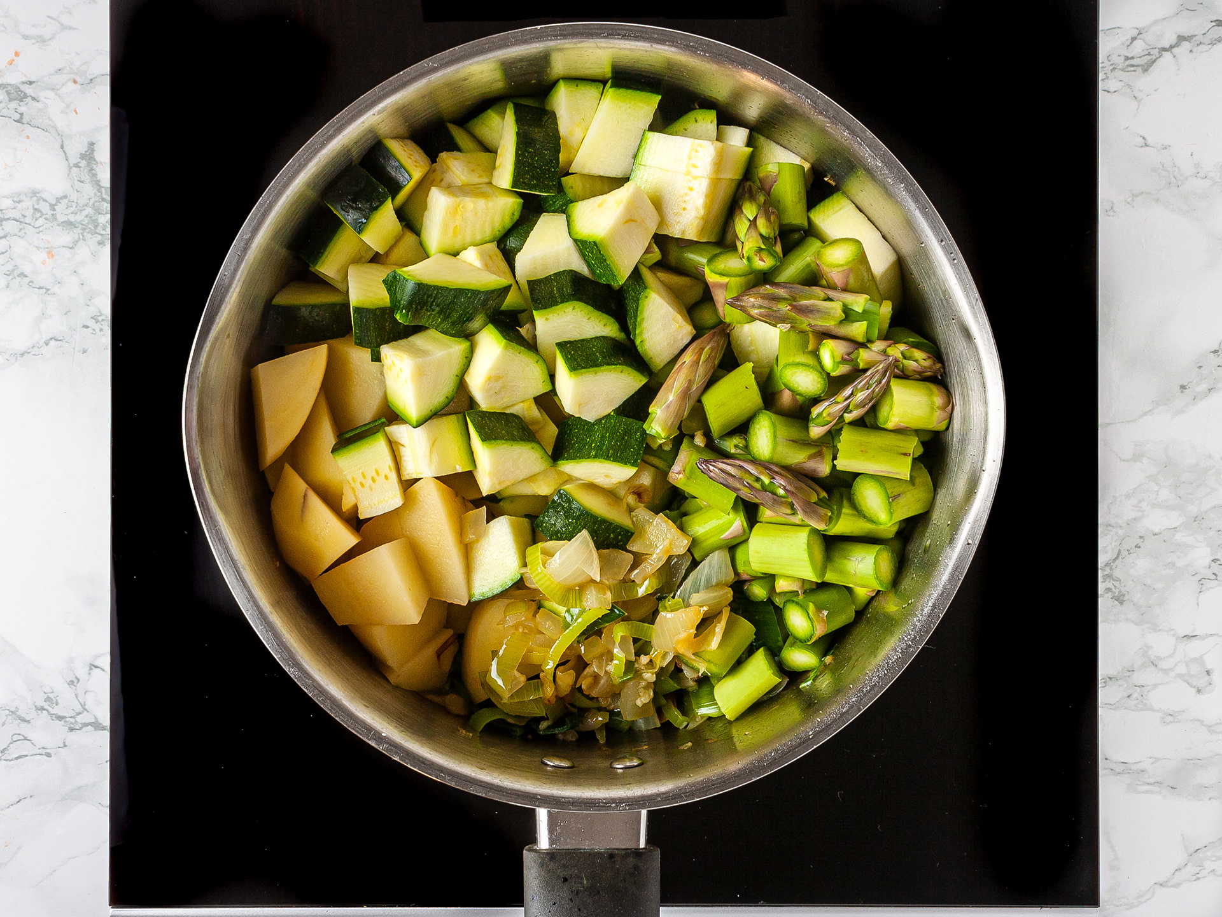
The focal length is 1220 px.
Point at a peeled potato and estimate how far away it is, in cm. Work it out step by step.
Location: (285, 398)
Edge pixels: (259, 469), (310, 348)
Size in the image = sqrt((310 - 259)**2 + (469 - 348)**2) = 131 px
True size ~ 3.8 cm
Distance from the camera = focal length * true size / size in the image = 1220 * 3.8 / 131 = 35.4 cm
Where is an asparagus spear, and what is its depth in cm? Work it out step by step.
Location: (770, 488)
Edge pixels: (697, 458), (828, 512)
Size in the image = sqrt((828 - 697)**2 + (512 - 458)**2) = 142 px
True size ~ 4.1 cm
Distance from the camera = focal length * true size / size in the image = 1220 * 4.1 / 142 = 35.2 cm
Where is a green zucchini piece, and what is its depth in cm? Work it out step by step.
Location: (446, 295)
Edge pixels: (386, 290), (504, 300)
Size in the image = sqrt((504 - 386)**2 + (300 - 290)**2) = 118 px
True size ~ 3.3 cm
Distance from the camera = focal length * true size / size in the image = 1220 * 3.3 / 118 = 34.1 cm
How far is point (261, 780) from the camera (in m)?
0.400
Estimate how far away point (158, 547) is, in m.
0.399
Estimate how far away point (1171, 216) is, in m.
0.428
